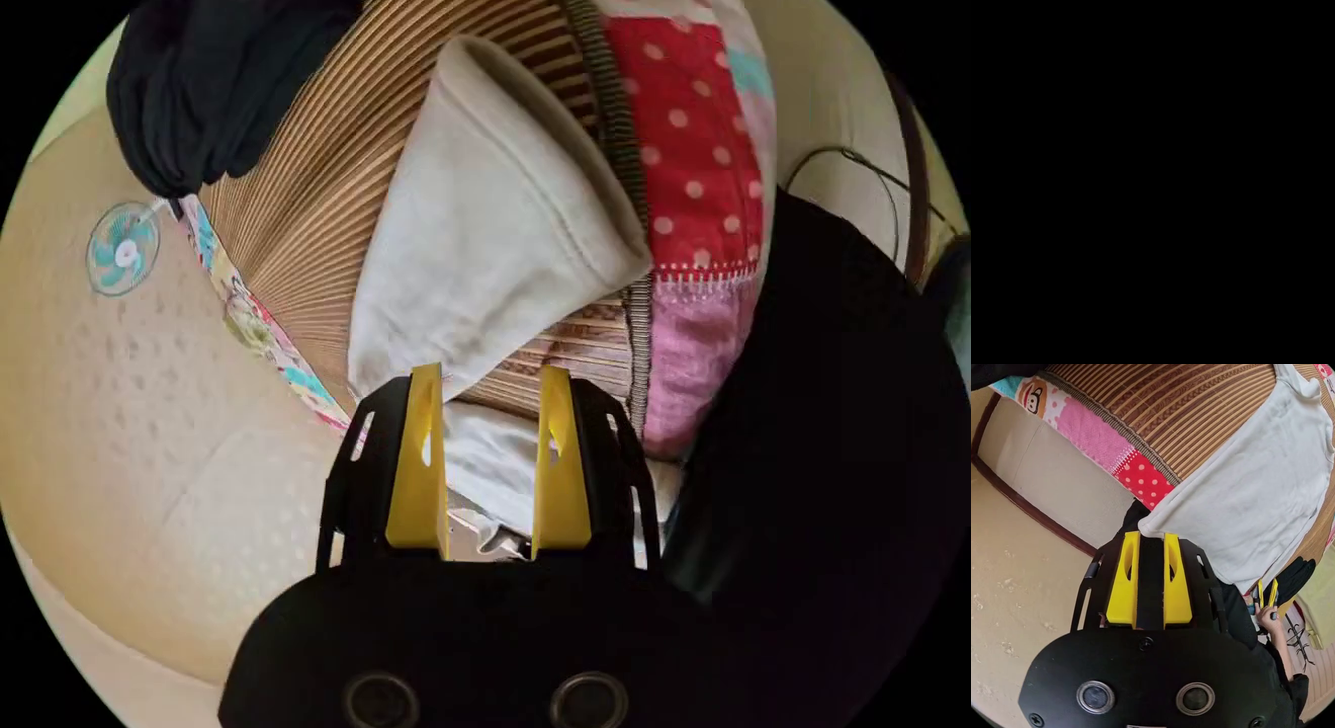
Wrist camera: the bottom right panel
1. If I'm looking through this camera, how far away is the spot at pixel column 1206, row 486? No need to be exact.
262 millimeters
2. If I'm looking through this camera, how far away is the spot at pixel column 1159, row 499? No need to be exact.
304 millimeters
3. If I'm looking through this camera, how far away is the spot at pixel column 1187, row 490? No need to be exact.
259 millimeters
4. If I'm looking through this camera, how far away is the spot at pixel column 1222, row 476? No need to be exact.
253 millimeters
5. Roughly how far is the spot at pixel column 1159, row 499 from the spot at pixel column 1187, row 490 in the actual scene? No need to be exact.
70 millimeters
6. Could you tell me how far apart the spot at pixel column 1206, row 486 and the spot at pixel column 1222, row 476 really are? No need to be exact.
46 millimeters
